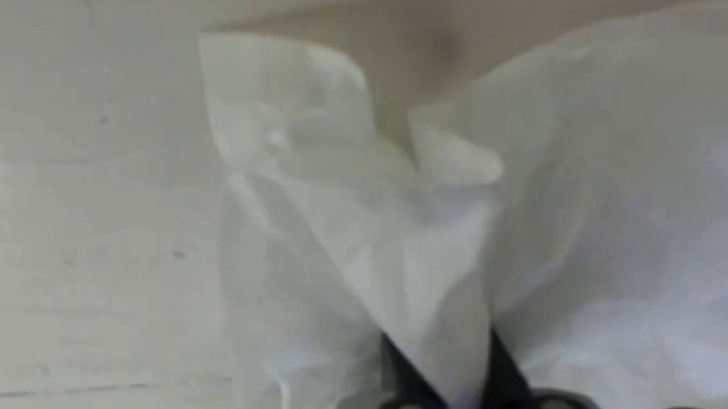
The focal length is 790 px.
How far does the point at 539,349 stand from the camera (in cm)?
16.0

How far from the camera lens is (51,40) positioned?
0.437 feet

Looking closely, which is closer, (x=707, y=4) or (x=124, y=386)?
(x=707, y=4)

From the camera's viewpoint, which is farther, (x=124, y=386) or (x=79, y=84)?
(x=124, y=386)

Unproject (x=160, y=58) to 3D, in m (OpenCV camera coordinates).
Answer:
(-0.035, -0.025, 0.137)

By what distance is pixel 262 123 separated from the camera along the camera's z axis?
144 millimetres

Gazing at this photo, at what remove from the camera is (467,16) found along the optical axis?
0.461 feet

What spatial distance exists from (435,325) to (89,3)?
0.082m

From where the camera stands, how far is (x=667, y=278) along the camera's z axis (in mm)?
164

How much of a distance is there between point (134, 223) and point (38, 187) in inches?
0.75

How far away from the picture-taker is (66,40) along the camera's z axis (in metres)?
0.134

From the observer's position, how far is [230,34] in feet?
0.448

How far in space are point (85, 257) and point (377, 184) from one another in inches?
2.36

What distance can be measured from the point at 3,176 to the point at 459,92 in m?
0.085

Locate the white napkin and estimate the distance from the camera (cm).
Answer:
[697,248], 16.3 cm

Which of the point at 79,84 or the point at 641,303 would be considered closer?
the point at 79,84

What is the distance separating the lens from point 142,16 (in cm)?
13.3

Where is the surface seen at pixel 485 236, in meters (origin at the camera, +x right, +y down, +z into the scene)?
(0.022, 0.006, 0.146)
